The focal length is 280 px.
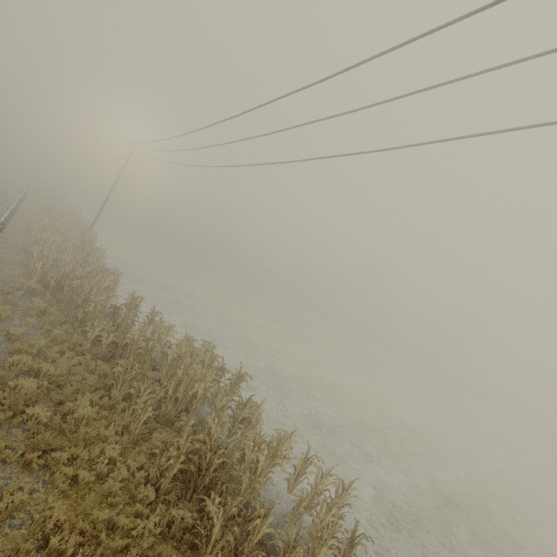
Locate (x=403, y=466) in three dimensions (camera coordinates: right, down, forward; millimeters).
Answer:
(6804, 10217, 15172)

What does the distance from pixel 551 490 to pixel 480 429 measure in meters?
9.25

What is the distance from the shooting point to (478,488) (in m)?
16.5

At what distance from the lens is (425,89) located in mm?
5918

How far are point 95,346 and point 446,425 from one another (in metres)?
30.5

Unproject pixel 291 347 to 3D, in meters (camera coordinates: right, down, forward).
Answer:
(1.29, 7.08, 28.50)

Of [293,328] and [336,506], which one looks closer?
[336,506]

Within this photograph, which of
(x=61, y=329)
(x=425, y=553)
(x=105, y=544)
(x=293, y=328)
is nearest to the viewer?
(x=105, y=544)

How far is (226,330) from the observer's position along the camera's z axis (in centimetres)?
2428

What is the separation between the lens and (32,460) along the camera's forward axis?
6.57 m

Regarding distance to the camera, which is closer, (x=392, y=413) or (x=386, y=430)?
(x=386, y=430)

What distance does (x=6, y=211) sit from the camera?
2725 centimetres

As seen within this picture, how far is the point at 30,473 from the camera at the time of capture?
6.48 m

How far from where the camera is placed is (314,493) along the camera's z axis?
9.10 metres

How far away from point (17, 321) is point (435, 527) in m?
19.3

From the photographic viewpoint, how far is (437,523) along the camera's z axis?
38.7 ft

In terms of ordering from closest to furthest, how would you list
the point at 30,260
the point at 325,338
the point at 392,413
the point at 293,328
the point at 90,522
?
the point at 90,522 → the point at 30,260 → the point at 392,413 → the point at 293,328 → the point at 325,338

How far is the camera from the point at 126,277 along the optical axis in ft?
84.2

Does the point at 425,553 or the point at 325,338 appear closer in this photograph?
the point at 425,553
